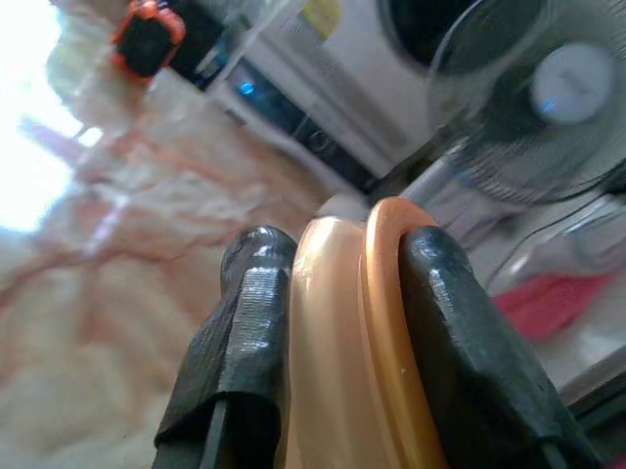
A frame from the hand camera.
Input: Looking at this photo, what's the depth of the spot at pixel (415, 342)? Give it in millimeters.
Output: About 68 mm
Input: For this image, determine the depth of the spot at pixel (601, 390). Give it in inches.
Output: About 31.4 in
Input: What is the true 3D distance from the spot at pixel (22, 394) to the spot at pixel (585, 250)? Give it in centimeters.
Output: About 90.9 cm
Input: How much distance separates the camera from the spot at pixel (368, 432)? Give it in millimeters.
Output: About 62 mm
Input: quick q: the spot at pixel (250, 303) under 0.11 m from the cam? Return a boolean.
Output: True
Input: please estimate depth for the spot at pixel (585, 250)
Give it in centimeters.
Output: About 79.0 cm
